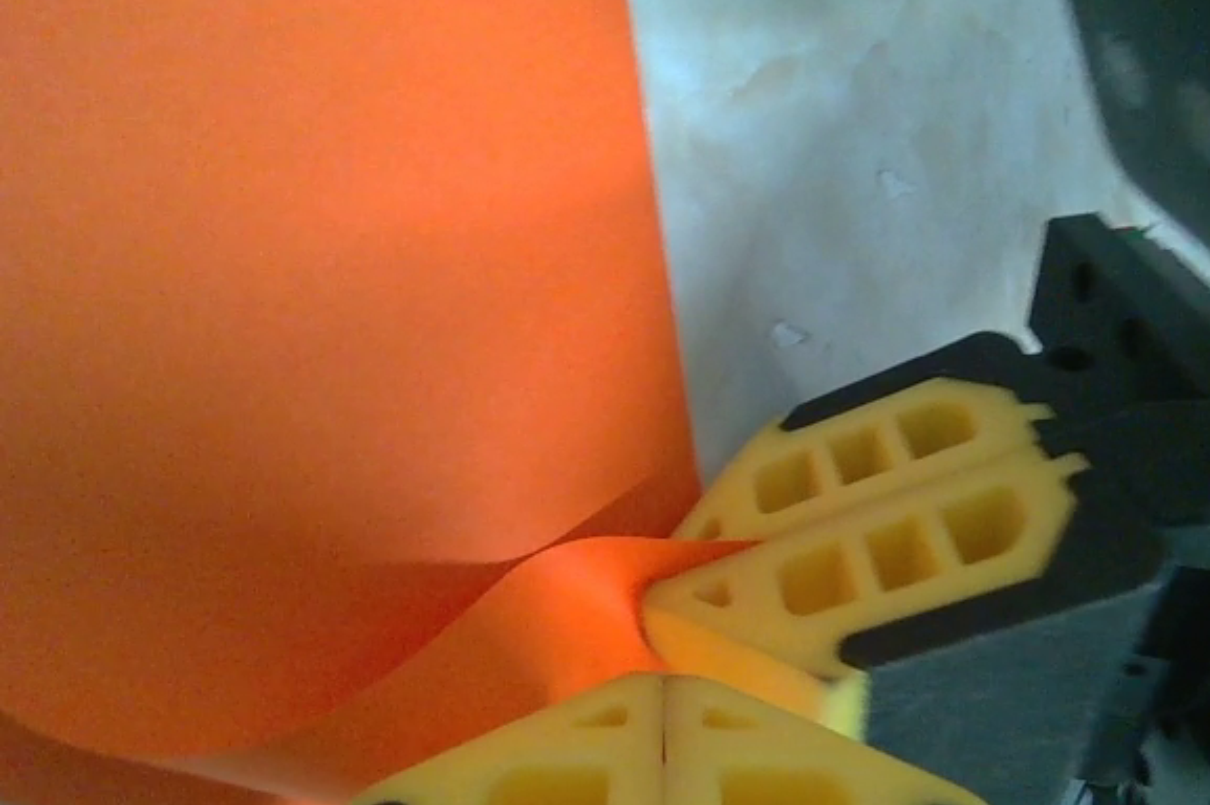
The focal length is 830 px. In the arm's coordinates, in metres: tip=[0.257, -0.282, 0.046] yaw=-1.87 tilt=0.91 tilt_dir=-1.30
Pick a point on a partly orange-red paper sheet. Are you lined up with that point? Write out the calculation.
Partly orange-red paper sheet: pixel (338, 346)
Spot straight below the gripper: (506, 662)
Gap right in the image: about -0.023 m
Gap up in the image: about 0.042 m
Image right, in the arm's axes = (cos(yaw), sin(yaw)) = (cos(-1.87), sin(-1.87)) = (-0.295, -0.956)
Image up, in the arm's axes = (-sin(yaw), cos(yaw)) = (0.956, -0.295)
Move = gap right * image right + gap up * image up = -0.023 * (-0.295, -0.956) + 0.042 * (0.956, -0.295) = (0.047, 0.010) m
Goal = tip + move = (0.257, -0.282) + (0.047, 0.010) = (0.304, -0.272) m
Length of the move = sqrt(0.047^2 + 0.010^2) = 0.048 m
Lined up (within 0.02 m)? 0.048 >= 0.02, so no
